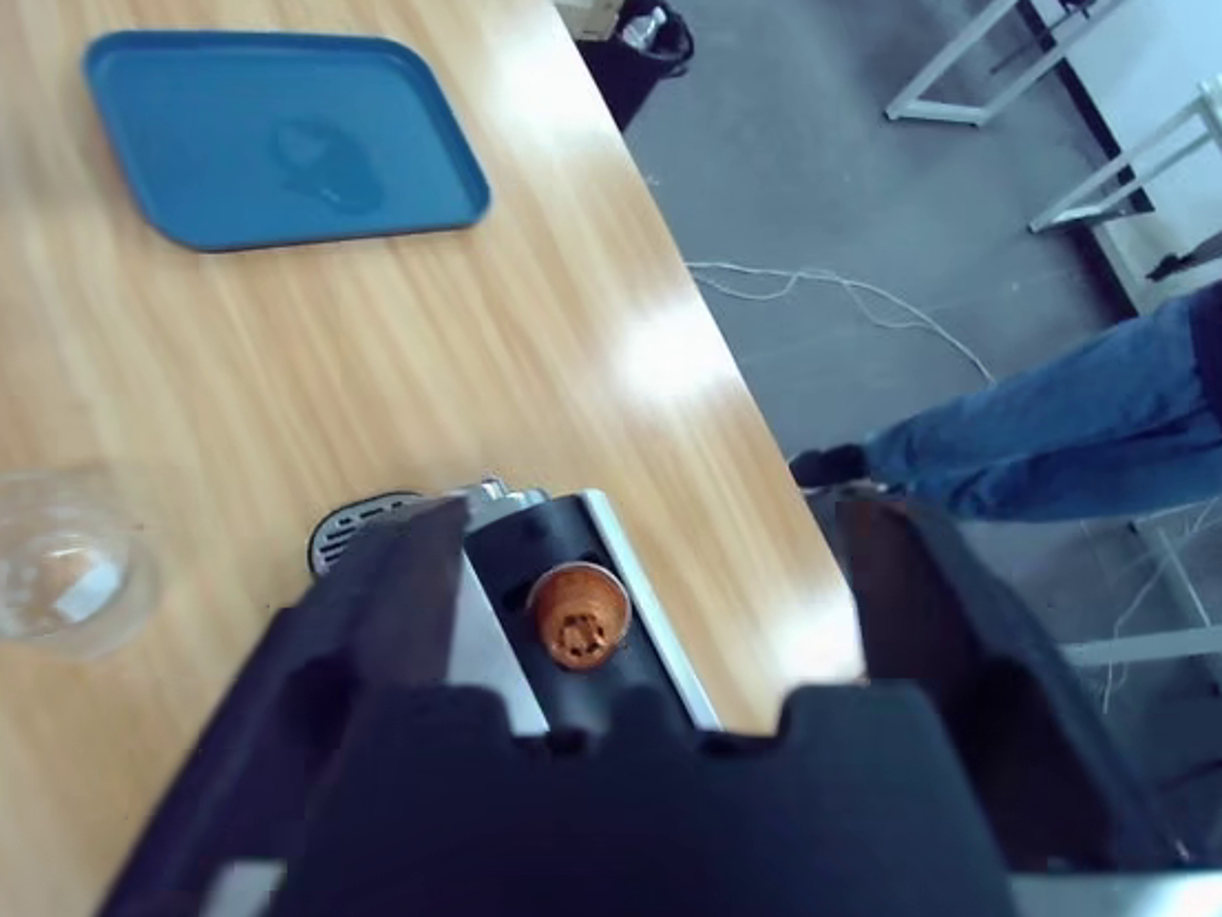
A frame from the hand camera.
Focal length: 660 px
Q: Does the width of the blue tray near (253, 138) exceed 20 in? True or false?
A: false
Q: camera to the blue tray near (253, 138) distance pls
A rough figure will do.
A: 44 cm or so.
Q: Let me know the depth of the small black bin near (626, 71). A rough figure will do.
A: Approximately 147 cm.
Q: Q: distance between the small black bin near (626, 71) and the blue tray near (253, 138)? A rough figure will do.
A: roughly 130 cm
